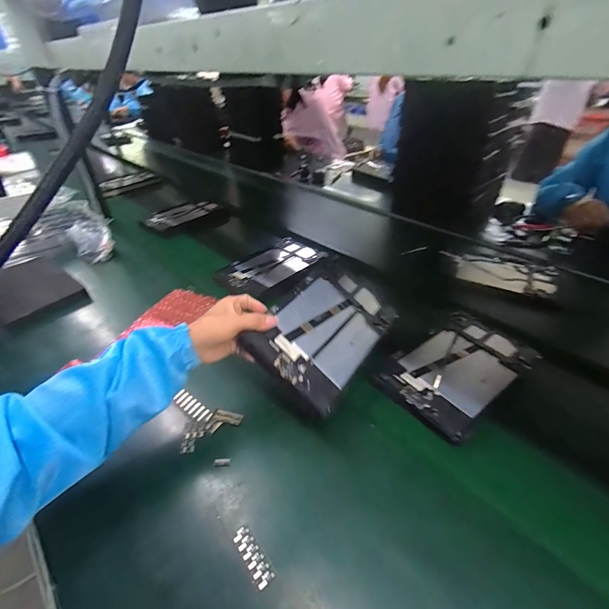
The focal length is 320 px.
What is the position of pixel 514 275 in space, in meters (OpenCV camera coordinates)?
(0.472, -0.066, 0.730)

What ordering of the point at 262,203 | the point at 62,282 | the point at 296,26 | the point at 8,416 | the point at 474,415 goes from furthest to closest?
the point at 262,203, the point at 62,282, the point at 474,415, the point at 8,416, the point at 296,26

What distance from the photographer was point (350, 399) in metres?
0.49

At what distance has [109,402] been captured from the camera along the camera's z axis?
350 millimetres

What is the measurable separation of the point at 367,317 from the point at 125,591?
0.43m

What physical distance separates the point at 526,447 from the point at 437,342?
0.639ft

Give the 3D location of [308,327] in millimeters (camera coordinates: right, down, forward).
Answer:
(6, 33, 460)

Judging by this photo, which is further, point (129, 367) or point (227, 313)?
point (227, 313)

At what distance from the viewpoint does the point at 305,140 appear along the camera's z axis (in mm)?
1679

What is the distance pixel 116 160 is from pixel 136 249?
1.16m

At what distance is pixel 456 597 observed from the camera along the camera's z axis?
31.8cm

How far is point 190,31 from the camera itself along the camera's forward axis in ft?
1.19

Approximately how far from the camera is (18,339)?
0.62m

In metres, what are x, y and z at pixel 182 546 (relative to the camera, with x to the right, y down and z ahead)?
(-0.134, 0.266, 0.357)

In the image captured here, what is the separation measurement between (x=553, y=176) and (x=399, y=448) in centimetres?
106.0

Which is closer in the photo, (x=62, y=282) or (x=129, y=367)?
(x=129, y=367)

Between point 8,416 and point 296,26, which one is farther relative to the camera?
point 8,416

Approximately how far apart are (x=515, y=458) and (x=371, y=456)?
172 mm

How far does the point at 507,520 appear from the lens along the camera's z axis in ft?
1.15

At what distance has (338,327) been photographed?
0.48 metres

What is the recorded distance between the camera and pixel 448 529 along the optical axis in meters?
0.37

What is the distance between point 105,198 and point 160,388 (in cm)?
115.6

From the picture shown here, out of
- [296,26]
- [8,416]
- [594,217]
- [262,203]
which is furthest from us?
[262,203]
